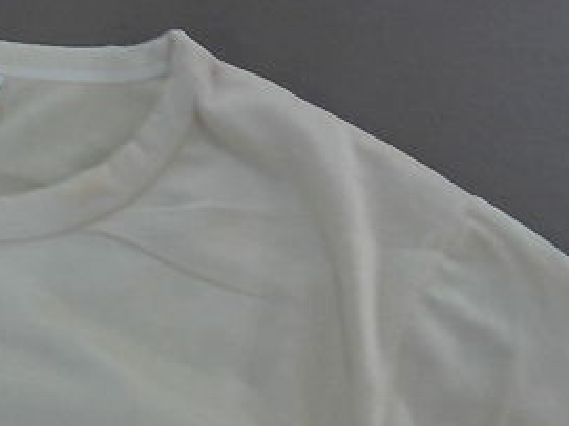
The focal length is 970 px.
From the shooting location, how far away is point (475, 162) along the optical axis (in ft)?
1.20

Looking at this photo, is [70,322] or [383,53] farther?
[383,53]

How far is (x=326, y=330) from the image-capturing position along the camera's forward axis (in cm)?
34.8

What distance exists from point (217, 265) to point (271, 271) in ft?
0.07

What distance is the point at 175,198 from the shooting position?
1.215ft

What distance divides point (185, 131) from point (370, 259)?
0.09 metres

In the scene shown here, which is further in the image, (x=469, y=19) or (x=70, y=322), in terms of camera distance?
(x=469, y=19)

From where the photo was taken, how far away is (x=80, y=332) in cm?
35.7

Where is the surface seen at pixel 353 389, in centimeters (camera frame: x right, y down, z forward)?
(2.3, 5.9, 33.8)

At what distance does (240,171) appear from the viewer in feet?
1.22

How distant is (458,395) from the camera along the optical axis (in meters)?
0.34

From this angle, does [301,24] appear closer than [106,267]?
No

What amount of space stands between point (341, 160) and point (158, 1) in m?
0.11

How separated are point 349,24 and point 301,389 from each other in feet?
0.48

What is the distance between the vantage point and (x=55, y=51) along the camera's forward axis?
1.307 feet

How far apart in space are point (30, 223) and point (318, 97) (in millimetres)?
122

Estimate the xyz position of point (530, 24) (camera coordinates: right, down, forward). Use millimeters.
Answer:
(97, -75, 381)

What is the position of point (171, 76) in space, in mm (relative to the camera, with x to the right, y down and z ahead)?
(-46, -55, 385)

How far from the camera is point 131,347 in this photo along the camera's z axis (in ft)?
1.16

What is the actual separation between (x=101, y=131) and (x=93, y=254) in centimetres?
5.1

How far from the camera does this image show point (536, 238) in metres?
0.35
